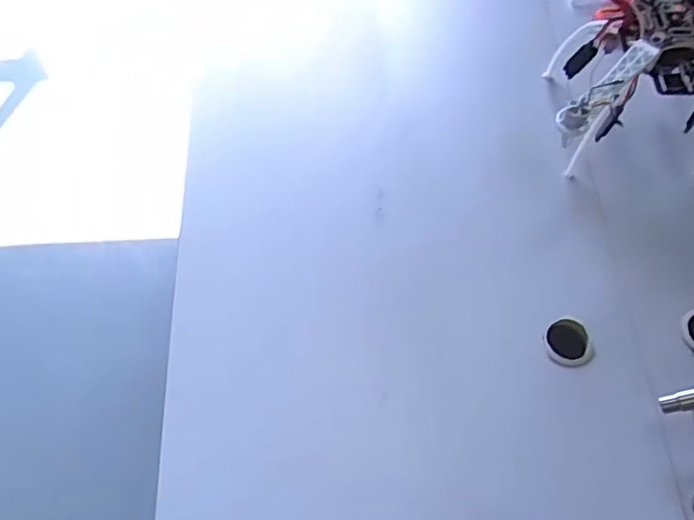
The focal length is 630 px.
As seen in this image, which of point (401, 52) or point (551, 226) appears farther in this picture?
point (401, 52)

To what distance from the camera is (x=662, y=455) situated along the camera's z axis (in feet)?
2.381

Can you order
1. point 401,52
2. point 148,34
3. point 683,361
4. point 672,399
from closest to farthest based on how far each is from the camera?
point 672,399, point 683,361, point 401,52, point 148,34

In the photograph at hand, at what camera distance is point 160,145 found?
2.059m

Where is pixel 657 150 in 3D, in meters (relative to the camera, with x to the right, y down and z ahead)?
(0.466, -0.162, 0.949)

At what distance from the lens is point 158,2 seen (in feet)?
7.490

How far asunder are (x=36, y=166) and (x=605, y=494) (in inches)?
71.53

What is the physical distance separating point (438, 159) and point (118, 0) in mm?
1837

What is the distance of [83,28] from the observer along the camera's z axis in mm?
2297

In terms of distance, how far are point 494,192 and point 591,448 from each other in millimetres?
385

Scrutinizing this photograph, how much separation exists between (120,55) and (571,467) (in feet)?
6.779

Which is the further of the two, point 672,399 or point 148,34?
point 148,34

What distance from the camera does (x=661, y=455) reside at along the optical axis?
0.725 m

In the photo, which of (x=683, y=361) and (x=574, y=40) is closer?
(x=683, y=361)

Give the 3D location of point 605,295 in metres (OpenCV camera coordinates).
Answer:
(0.348, 0.049, 0.840)

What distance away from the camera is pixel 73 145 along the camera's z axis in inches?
78.69

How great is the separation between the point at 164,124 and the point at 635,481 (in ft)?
5.863

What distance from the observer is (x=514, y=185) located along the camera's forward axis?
93.2 cm

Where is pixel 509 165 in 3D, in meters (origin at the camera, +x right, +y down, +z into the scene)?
(0.241, -0.138, 0.940)

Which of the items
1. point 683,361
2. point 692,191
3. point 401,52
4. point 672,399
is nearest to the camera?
point 672,399

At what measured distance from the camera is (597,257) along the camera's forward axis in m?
0.864

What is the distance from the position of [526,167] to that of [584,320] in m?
0.245

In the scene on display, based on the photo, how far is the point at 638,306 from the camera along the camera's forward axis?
0.830 meters
